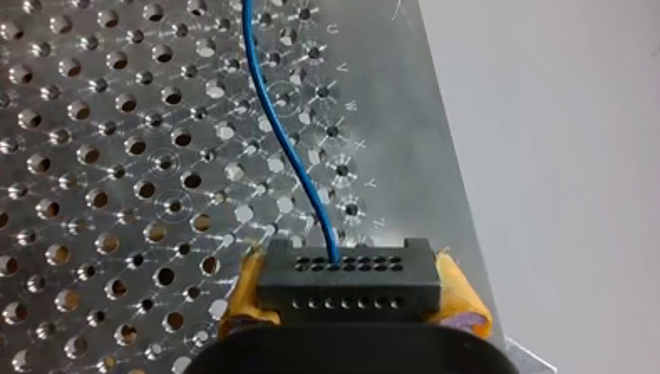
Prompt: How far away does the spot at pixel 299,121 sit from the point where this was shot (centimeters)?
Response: About 24.7cm

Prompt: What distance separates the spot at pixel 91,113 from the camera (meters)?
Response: About 0.229m

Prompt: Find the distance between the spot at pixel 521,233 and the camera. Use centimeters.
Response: About 27.4cm

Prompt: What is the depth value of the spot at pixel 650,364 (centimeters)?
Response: About 28.3cm

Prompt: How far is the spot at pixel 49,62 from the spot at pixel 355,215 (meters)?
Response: About 0.154m

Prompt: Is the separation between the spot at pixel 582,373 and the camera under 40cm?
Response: Yes

